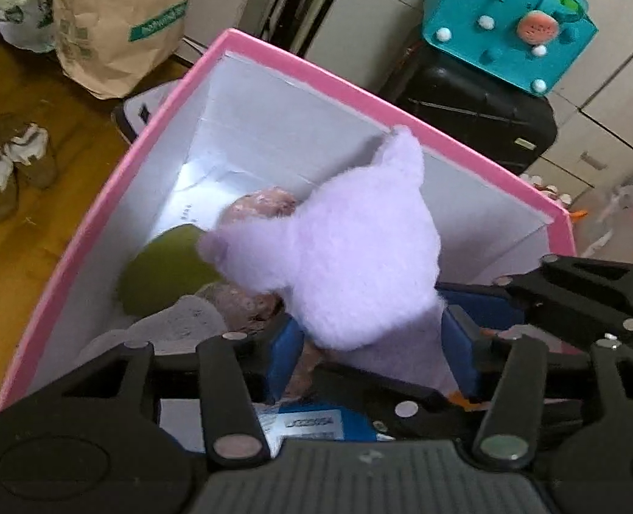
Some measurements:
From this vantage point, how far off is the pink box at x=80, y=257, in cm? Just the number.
12
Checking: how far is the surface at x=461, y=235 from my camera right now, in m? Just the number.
0.25
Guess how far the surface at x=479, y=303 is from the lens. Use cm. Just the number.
18
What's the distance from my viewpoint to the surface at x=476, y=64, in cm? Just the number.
75
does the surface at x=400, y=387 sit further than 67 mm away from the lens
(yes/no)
Yes
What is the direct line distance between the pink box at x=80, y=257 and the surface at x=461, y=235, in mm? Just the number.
202
